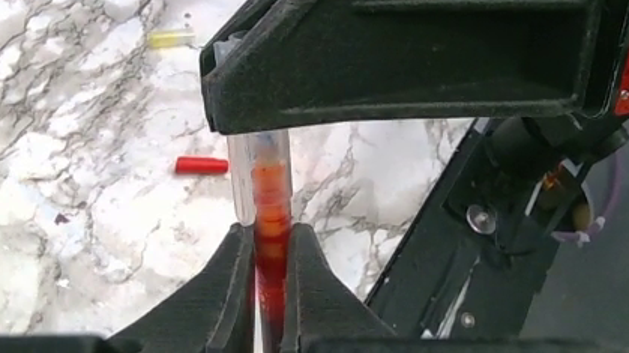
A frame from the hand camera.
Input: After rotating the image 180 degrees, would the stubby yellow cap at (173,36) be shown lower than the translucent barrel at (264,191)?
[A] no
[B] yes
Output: B
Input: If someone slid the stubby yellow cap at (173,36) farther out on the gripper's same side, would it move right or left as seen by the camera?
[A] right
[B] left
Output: B
